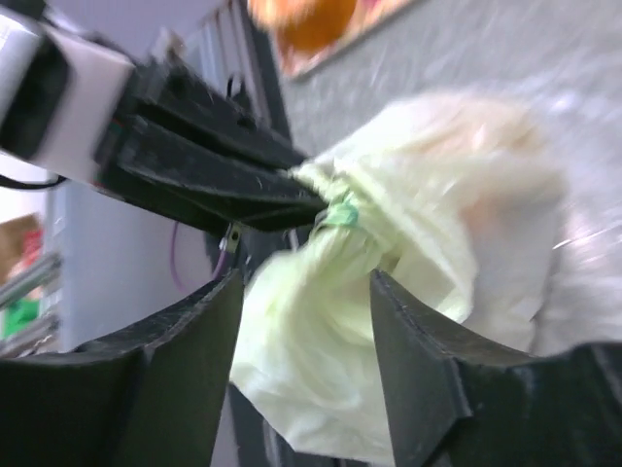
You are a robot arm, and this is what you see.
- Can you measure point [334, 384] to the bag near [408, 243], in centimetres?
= 8.0
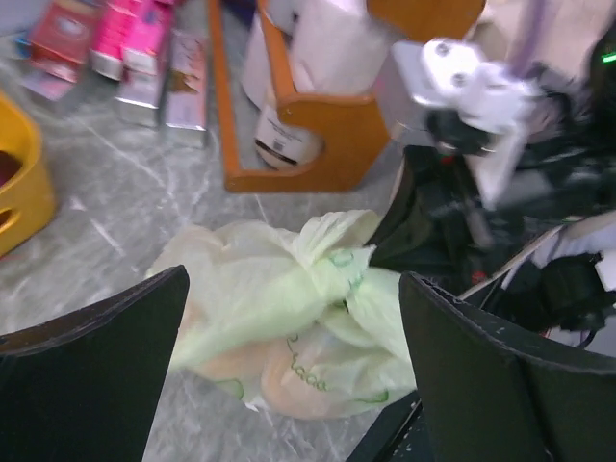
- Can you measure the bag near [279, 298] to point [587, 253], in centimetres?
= 39.4
